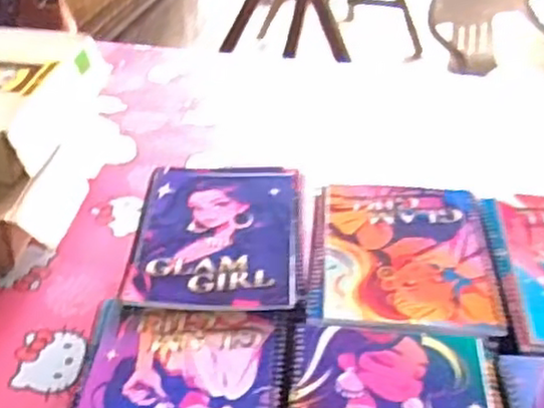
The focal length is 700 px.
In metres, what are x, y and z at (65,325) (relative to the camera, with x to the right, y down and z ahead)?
(-0.219, 0.128, 0.729)

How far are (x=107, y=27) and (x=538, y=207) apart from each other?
5.888 ft

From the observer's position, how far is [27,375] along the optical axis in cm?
67.5

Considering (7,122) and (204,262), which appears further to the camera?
(7,122)

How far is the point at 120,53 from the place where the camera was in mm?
1252

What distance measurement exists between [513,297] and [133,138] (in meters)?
0.590

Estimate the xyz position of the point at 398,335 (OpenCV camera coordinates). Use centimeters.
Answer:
(10.1, 10.7, 58.3)

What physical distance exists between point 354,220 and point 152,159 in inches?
14.98

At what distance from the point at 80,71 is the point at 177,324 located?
484mm

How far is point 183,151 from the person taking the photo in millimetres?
1005

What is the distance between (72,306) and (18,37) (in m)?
0.432

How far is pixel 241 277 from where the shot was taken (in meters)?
0.626

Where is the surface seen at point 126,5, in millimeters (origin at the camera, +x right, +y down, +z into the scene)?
(-481, -653, 2277)

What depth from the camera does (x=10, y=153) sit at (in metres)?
0.780

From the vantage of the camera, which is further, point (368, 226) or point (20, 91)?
point (20, 91)

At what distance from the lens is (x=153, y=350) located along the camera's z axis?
22.22 inches

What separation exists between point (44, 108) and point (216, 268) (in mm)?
375

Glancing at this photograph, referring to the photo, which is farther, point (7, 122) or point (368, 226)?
point (7, 122)

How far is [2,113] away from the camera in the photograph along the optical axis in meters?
0.815

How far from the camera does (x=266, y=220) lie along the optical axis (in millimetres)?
691

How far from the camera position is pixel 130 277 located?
0.621 m
